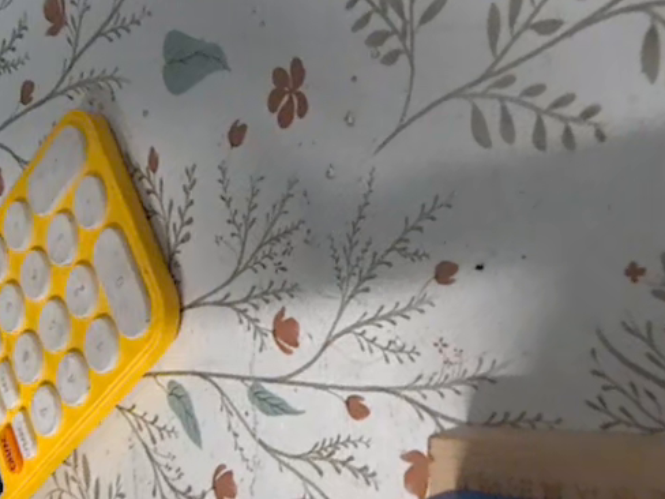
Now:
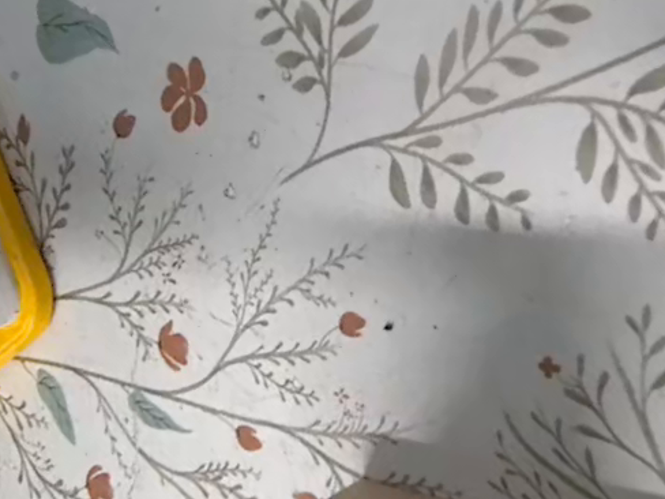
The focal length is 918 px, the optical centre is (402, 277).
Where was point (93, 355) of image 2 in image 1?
[215, 356]
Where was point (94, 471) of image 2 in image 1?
[219, 470]
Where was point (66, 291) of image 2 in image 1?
[191, 300]
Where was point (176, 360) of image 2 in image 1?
[289, 344]
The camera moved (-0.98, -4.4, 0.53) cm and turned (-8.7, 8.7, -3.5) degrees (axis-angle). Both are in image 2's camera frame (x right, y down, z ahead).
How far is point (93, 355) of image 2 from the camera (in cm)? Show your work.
Match in image 1: (215, 356)
Lens distortion: small
With the camera's turn undone = (215, 356) rotated by (8.7, -8.7, 3.5) degrees = (64, 200)
Disparity in y = 200 - 355 = -155 px
Pixels from centre = 200 - 277 = -77 px
Depth = (focal length * move down - pixels from centre * move ahead) / disparity = (918 * (-4.4) - (-77) * 0.53) / (-155) = (-4039.2 - (-40.81)) / (-155) = -3998.39 / (-155) = 25.8 cm
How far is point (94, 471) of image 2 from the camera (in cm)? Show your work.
Match in image 1: (219, 470)
Lens distortion: small, but non-square pixels can throw off triangulation
Depth: about 26.3 cm
